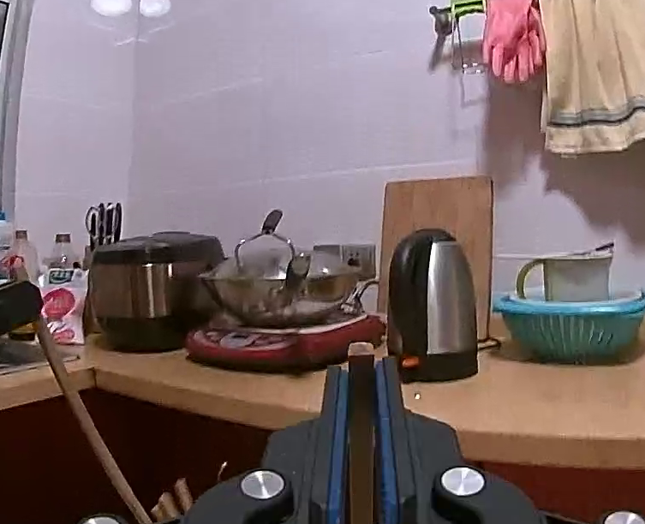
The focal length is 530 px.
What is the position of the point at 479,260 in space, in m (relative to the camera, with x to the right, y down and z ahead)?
(0.330, -0.002, 1.076)

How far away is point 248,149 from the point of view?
4.700ft

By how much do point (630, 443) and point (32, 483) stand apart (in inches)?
36.85

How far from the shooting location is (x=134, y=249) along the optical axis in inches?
40.73

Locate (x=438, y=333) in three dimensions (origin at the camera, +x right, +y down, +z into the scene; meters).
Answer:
(0.174, 0.108, 0.771)

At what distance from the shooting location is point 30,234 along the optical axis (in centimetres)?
135.7

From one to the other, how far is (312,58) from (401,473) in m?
1.367

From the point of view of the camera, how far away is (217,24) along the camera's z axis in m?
1.496

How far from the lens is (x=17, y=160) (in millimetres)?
1336

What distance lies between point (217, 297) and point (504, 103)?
0.742 meters

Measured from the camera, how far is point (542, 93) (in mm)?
1037

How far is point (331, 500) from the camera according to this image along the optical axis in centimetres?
8.0

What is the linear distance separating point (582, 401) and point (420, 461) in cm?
63.4

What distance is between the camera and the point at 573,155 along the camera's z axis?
95.9 centimetres

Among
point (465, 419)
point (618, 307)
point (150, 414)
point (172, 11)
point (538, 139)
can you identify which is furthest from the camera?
point (172, 11)

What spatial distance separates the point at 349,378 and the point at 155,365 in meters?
0.906

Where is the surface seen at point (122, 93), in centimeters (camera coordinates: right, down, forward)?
(-70.1, -57.5, 166.5)

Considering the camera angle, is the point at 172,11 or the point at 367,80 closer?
the point at 367,80

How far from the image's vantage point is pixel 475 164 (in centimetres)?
112.4

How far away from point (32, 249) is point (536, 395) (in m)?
1.181

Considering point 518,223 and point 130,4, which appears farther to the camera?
point 130,4

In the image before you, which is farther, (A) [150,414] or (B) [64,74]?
(B) [64,74]

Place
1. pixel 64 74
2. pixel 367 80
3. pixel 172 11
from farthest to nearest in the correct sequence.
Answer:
1. pixel 172 11
2. pixel 64 74
3. pixel 367 80
